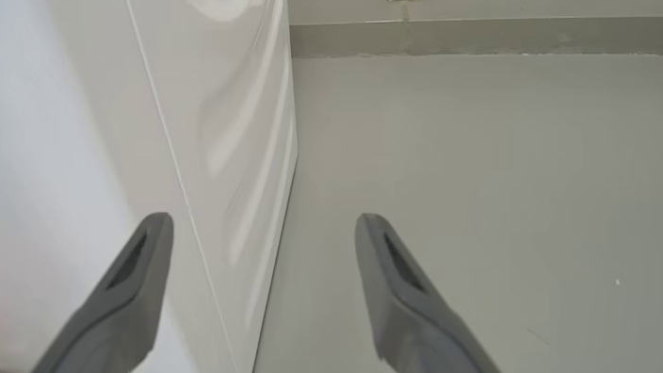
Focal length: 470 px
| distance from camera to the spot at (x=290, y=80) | 65.2 cm |
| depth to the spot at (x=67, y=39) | 14.4 cm |
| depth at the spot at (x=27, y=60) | 14.4 cm |
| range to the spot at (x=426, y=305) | 8.3 cm |
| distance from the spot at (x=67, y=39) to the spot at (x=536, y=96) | 87.4 cm |
